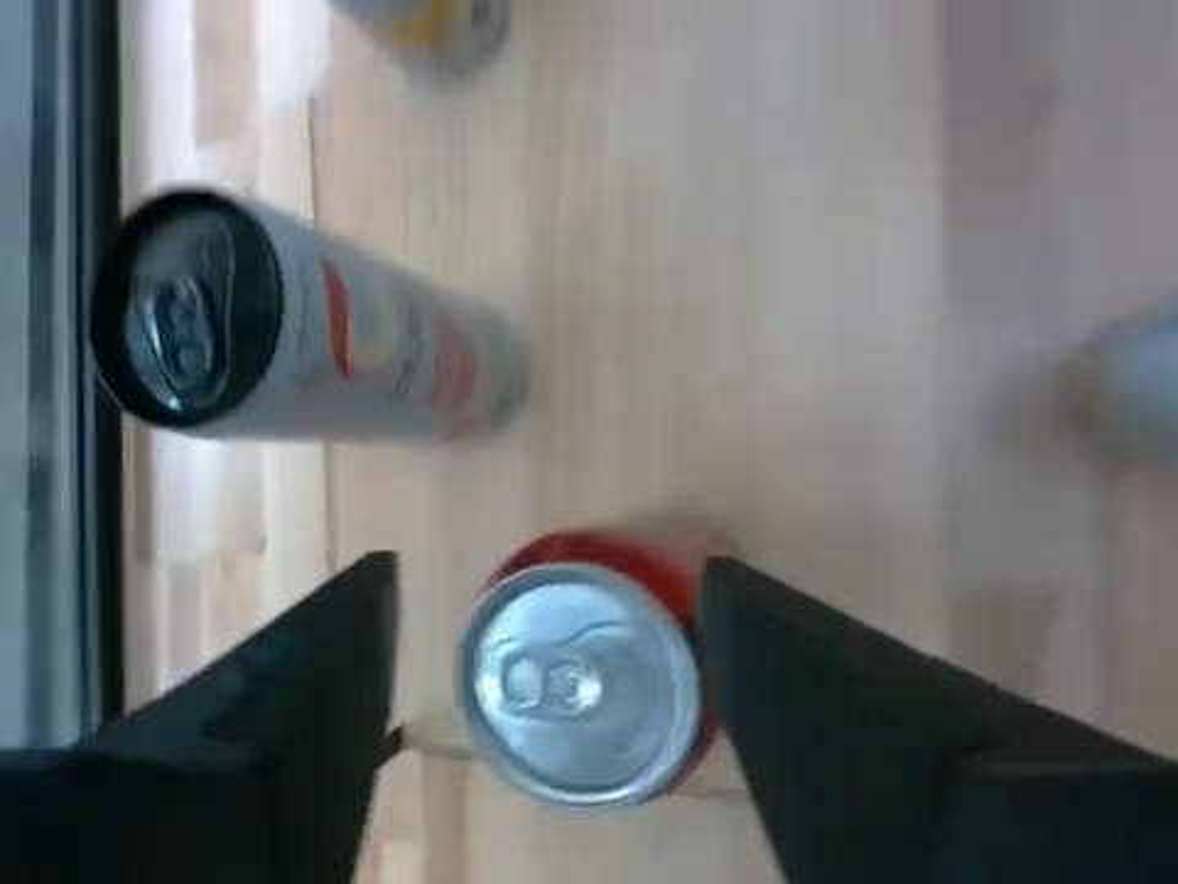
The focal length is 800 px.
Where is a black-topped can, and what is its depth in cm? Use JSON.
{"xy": [266, 335], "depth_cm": 17.0}
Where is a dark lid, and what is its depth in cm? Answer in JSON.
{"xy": [185, 303], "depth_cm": 17.7}
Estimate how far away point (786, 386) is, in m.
0.274
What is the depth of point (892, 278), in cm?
26.2
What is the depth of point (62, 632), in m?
0.446
